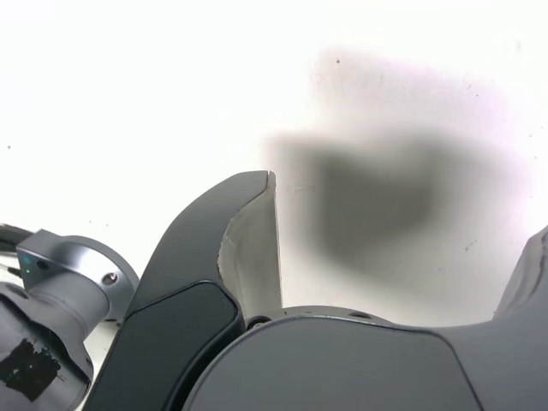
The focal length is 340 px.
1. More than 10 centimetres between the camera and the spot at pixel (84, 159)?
Yes.
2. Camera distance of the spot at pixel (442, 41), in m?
Roughly 0.18 metres.
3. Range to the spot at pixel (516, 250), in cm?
The depth is 23 centimetres.
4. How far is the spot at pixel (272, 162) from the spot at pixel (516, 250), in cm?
About 18 centimetres.
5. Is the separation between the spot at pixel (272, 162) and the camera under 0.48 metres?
Yes.
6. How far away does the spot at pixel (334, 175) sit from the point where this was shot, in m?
0.23 metres from the camera.
